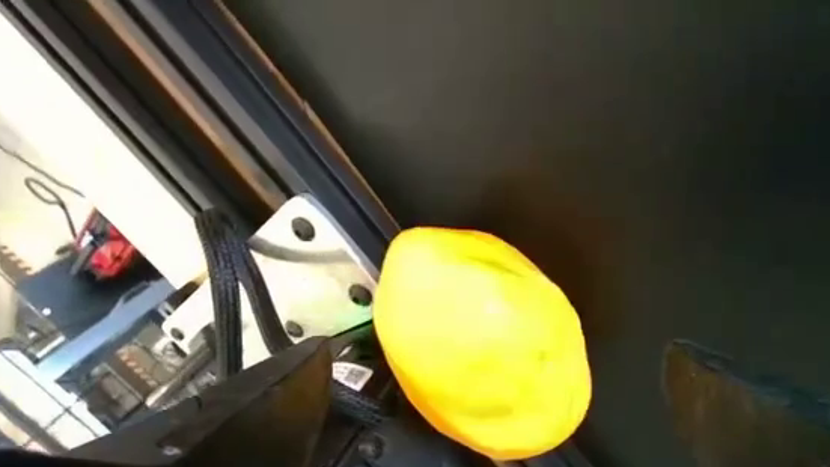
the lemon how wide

6.9 centimetres

